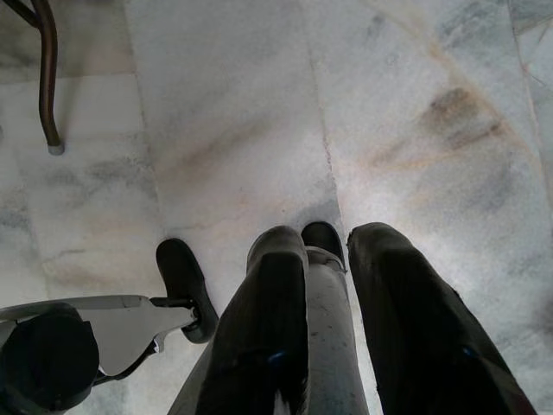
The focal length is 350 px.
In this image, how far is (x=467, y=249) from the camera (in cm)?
58.7

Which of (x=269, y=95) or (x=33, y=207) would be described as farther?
(x=33, y=207)

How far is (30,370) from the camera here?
0.898ft

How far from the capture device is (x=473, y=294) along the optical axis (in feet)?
1.930

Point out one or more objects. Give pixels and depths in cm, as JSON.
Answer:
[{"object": "table leg", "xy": [43, 79], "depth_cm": 56.4}]

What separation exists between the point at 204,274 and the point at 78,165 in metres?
0.330

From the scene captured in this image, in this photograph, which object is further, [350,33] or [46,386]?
[350,33]

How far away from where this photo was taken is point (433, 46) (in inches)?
22.99

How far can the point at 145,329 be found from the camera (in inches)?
17.37

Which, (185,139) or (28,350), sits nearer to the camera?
(28,350)

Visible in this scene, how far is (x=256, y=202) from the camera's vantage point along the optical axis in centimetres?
63.1

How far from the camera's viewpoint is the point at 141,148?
2.174 feet

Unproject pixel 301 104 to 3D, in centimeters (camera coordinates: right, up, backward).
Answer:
(4.2, 17.6, -61.5)

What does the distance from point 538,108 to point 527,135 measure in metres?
0.045

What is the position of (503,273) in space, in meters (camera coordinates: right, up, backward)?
(0.374, -0.115, -0.581)

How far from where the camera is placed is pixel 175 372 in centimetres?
66.6

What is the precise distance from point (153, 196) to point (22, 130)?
313 millimetres

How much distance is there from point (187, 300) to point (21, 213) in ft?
1.332
